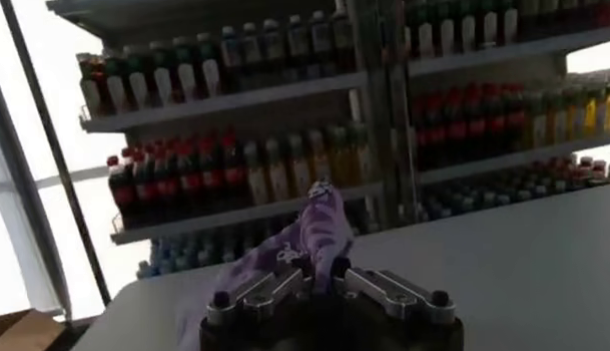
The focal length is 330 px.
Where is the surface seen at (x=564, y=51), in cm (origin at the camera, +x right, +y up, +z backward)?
(116.1, 55.3, -147.4)

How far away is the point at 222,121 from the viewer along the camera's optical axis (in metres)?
1.35

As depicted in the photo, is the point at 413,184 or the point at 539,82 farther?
the point at 539,82

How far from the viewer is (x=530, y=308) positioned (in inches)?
14.19

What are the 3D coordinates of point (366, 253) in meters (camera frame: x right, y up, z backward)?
(0.097, -0.124, -0.523)

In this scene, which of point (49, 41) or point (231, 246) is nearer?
point (231, 246)

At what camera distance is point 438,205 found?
1.24m

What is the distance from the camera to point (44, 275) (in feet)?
5.63

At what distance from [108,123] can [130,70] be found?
0.18 metres

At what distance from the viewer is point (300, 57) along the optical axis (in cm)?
105.5

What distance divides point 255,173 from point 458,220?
0.66m

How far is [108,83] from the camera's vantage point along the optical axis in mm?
991

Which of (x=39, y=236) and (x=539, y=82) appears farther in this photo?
(x=39, y=236)

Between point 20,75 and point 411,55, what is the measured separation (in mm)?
1719

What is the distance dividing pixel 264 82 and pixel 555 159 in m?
1.22

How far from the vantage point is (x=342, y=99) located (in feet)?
4.60

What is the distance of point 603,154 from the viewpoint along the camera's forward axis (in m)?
1.49
